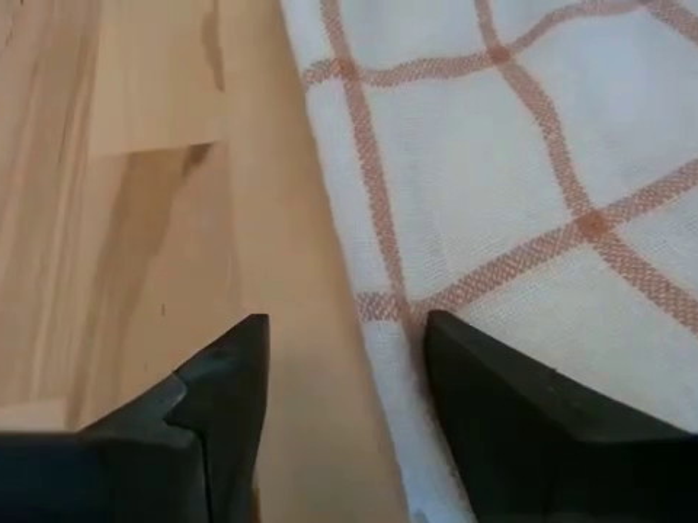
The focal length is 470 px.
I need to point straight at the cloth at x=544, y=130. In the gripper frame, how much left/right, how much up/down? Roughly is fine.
right 5 centimeters and up 4 centimeters
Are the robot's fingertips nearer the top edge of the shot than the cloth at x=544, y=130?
no
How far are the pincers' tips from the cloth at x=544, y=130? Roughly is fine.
about 8 centimeters
